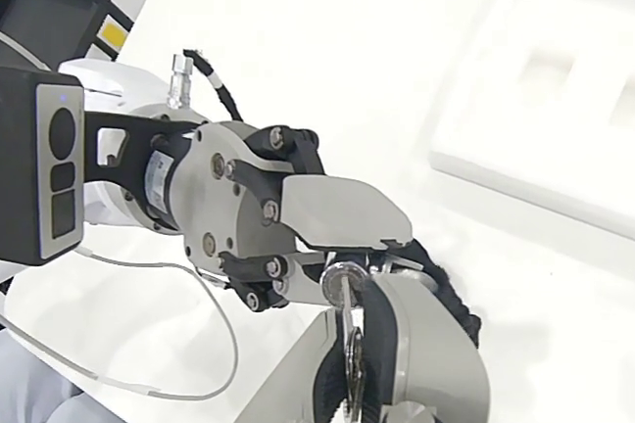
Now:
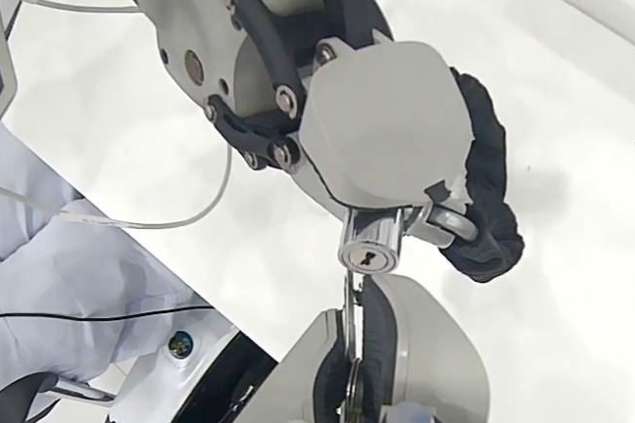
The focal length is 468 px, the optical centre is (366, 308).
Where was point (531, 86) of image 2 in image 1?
[457, 244]
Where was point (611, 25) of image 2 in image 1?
[508, 190]
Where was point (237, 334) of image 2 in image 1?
out of view
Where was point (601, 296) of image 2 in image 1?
[561, 409]
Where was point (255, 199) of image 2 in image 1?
[238, 372]
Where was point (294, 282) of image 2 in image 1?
out of view
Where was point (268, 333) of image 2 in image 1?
out of view
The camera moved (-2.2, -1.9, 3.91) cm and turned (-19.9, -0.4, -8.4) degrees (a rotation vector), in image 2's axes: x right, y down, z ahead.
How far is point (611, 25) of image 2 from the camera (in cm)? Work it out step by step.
Same point in image 1: (508, 190)
Lens distortion: too large to triangulate
Depth by eye ~ 32.3 cm
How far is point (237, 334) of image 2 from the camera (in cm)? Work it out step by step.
Same point in image 1: out of view, so can't triangulate
Depth by eye ~ 75.2 cm
